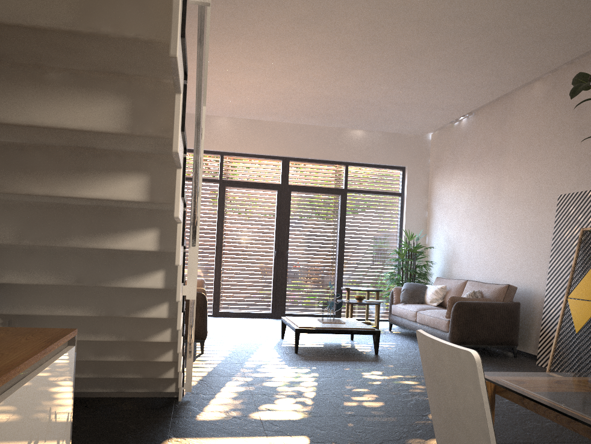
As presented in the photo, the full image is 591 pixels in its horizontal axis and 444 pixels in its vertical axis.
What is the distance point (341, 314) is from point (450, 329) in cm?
350

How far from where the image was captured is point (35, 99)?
1531 mm

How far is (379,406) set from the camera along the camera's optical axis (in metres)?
4.08

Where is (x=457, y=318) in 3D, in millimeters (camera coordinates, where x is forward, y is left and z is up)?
(6427, -1972, -1169)

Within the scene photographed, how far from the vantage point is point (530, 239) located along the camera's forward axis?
22.4 ft

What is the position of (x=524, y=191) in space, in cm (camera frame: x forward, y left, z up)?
(704, -302, 40)

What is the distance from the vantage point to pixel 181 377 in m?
3.49

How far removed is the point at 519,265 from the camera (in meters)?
7.01

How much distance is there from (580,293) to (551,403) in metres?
4.46

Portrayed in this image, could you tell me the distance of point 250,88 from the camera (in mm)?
7504

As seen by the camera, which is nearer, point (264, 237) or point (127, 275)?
point (127, 275)

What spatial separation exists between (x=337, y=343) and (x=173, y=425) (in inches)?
153

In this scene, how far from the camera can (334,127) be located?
9772mm

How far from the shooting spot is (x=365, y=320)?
9.50 metres

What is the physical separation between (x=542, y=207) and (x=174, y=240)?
574 cm

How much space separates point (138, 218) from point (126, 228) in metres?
0.06

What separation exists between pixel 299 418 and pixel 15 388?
2.85 m

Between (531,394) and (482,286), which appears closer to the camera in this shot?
(531,394)

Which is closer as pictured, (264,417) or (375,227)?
(264,417)

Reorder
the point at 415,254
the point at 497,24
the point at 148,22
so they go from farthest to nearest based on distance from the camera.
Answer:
1. the point at 415,254
2. the point at 497,24
3. the point at 148,22

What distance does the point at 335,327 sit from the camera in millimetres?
6365

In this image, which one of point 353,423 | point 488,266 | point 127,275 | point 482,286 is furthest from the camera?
point 488,266

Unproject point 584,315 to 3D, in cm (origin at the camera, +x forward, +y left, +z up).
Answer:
(540, -295, -95)
